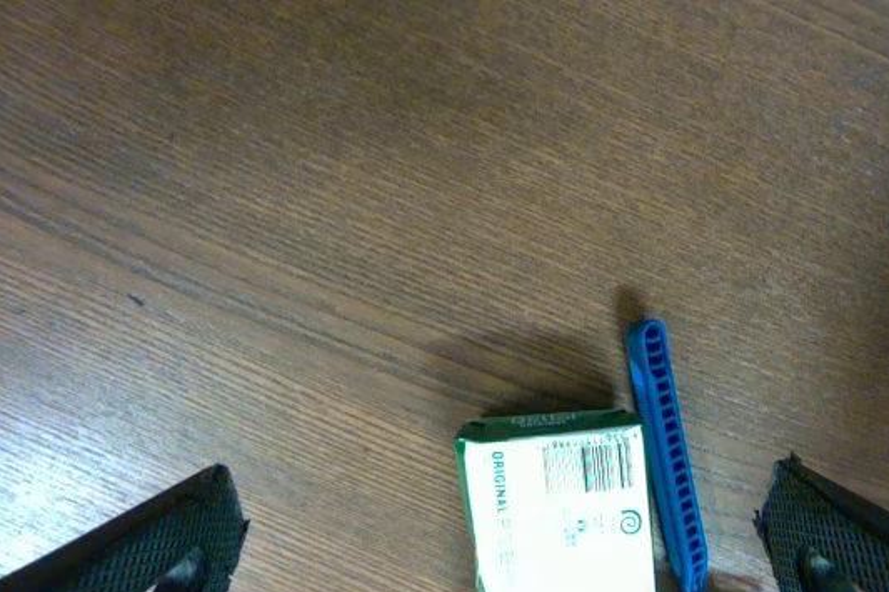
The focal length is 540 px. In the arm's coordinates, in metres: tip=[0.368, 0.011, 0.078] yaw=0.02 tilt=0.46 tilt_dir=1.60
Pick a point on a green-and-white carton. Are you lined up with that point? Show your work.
Green-and-white carton: at (551, 467)
Spot straight below the gripper: (504, 406)
Error right in the image ≈ 0.014 m
Error up in the image ≈ -0.013 m
Image right, in the arm's axes = (cos(yaw), sin(yaw)) = (cos(0.02), sin(0.02)) = (1.000, 0.020)
Image up, in the arm's axes = (-sin(yaw), cos(yaw)) = (-0.020, 1.000)
Move = error right × image right + error up × image up = 0.014 × (1.000, 0.020) + (-0.013) × (-0.020, 1.000) = (0.014, -0.013) m
New position = tip + move = (0.368, 0.011) + (0.014, -0.013) = (0.382, -0.002) m
Length of the move = √(0.014² + (-0.013)²) = 0.019 m
Lined up (within 0.02 m)? 0.019 < 0.02, so yes
